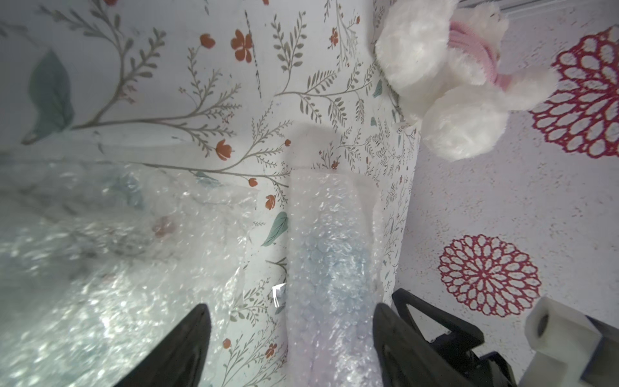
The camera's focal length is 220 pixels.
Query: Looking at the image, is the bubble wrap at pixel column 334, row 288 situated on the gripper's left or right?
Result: right
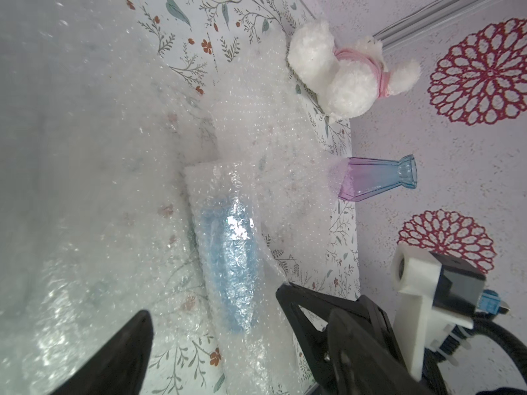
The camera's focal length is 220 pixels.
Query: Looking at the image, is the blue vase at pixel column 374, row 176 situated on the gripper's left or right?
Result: right
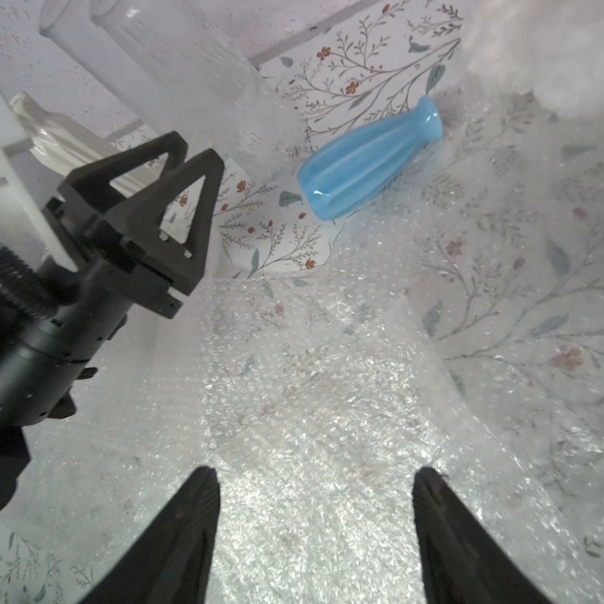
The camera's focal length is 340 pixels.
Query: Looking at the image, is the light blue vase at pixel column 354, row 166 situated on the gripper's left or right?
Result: right
